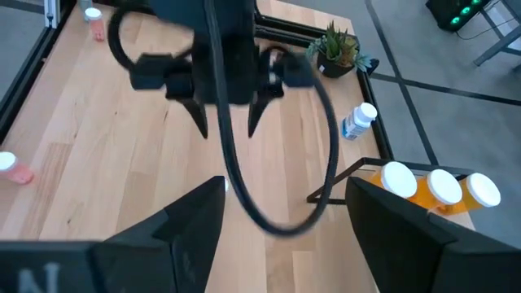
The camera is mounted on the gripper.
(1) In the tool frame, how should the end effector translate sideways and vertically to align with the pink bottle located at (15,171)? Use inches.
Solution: 13.7 in left / 4.1 in down
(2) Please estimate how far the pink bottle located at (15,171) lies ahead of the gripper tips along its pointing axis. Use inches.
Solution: About 8.8 in
